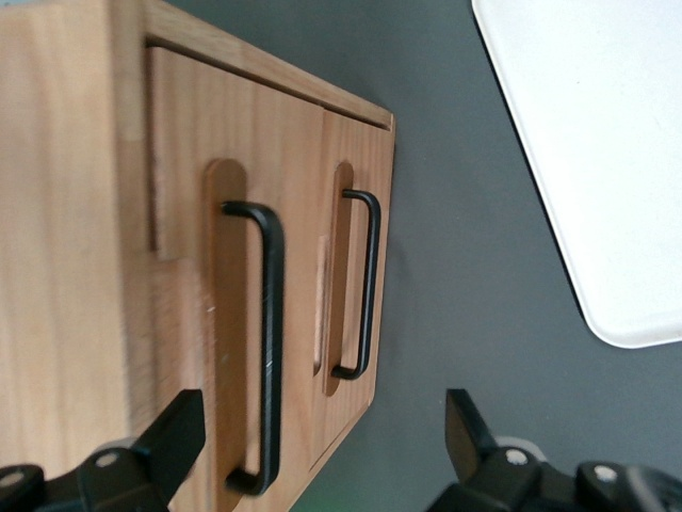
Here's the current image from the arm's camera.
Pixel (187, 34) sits 180 millimetres from the camera.
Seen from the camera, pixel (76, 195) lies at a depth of 167 millimetres.
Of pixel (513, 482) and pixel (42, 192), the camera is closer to pixel (513, 482).
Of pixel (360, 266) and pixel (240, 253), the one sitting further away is pixel (360, 266).
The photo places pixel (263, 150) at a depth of 238 millimetres.
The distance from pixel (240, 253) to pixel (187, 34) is 107 millimetres.
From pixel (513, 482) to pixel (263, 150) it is 205 millimetres.
